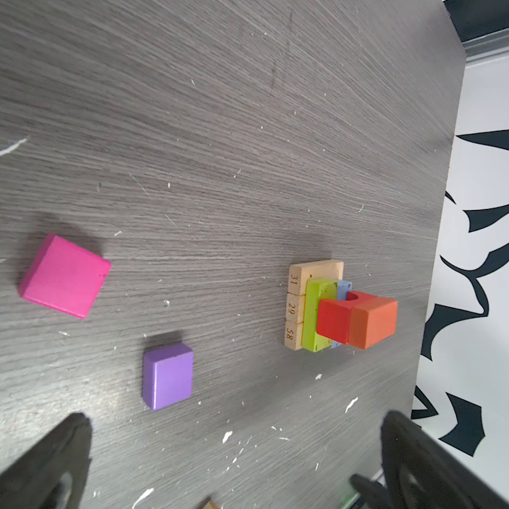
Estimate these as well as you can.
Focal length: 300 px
(1) A vertical partition drawn in the image halfway between the orange block at (374, 322) and the magenta cube at (65, 276) splits the picture in two. Which part holds the orange block at (374, 322): left or right?
Solution: right
(2) Flicking between left and right images of a stereo camera here, which would appear to jump less: the orange block at (374, 322) or the magenta cube at (65, 276)?
Solution: the orange block
(3) Suppose the purple cube at (167, 375) was accidentally set down in the magenta cube at (65, 276)'s spot. To return it, should it go left or right in this view?
Solution: right
(4) Compared with the magenta cube at (65, 276), does the orange block at (374, 322) need the focus ring turned more toward infinity?
Solution: yes
(5) After a pan to centre the orange block at (374, 322) that goes twice as far as needed, on which side of centre does the orange block at (374, 322) end up, left or right?
Solution: left
(6) Scanning the photo bottom row first and moving up, which gets encountered earlier, the magenta cube at (65, 276) or the purple cube at (167, 375)?
Solution: the purple cube
